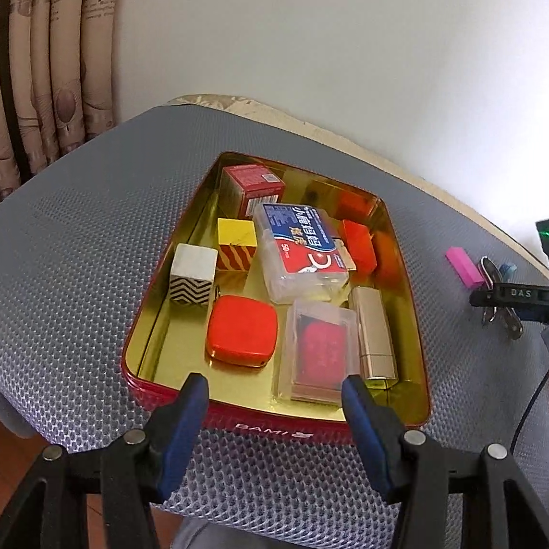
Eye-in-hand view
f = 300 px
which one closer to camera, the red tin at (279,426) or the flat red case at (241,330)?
Going with the red tin.
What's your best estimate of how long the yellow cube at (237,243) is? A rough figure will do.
I'd guess 44mm.
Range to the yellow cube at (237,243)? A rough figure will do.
The depth is 232mm.
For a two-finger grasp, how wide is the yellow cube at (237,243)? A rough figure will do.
Something like 31mm.
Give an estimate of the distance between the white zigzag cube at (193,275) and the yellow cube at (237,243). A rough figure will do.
About 51mm.
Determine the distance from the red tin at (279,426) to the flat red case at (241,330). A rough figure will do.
Roughly 75mm.
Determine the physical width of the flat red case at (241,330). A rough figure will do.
50mm wide.
